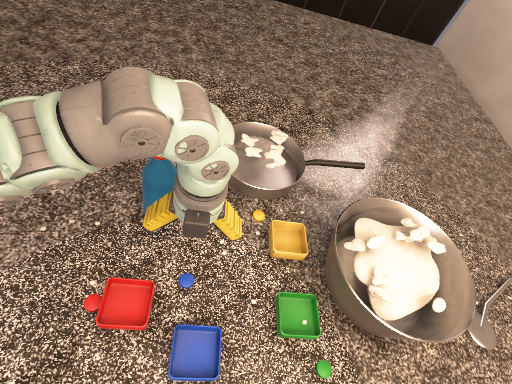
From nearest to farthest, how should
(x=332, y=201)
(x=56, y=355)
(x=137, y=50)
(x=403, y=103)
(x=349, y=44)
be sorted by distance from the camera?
(x=56, y=355)
(x=332, y=201)
(x=137, y=50)
(x=403, y=103)
(x=349, y=44)

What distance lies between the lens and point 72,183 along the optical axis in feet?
0.990

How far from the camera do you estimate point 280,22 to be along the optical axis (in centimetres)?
157.2

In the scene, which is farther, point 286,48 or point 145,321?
point 286,48

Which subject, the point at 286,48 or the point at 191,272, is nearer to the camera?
the point at 191,272

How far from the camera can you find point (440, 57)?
1853mm

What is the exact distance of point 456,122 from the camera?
1417 mm

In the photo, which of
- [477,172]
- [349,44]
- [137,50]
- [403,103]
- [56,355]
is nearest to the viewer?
[56,355]

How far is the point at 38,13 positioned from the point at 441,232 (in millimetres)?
1468

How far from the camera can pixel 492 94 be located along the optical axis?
1.627 metres

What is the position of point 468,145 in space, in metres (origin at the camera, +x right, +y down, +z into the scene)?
(0.900, -0.197, 1.322)

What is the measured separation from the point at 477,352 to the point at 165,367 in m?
0.722

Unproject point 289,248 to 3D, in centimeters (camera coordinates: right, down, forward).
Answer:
(8.4, 14.2, 78.3)

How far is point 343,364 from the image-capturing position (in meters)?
0.652

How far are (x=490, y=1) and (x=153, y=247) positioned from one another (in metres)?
2.180

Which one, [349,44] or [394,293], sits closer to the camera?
[394,293]

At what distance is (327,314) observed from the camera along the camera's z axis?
70.8cm

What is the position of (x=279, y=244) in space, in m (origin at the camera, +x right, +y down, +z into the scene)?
(0.059, 0.132, 0.782)

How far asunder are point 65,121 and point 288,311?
22.95 inches

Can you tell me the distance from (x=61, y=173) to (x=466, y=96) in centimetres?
190.2

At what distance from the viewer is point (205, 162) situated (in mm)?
326

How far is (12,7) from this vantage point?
1085 mm

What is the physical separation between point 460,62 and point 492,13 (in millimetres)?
266
